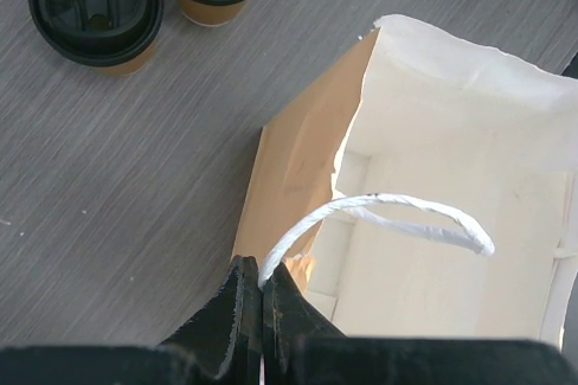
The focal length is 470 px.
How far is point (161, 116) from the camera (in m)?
0.421
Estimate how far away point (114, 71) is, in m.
0.371
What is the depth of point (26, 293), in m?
0.407
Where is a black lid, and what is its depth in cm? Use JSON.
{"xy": [96, 0], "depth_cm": 31.2}
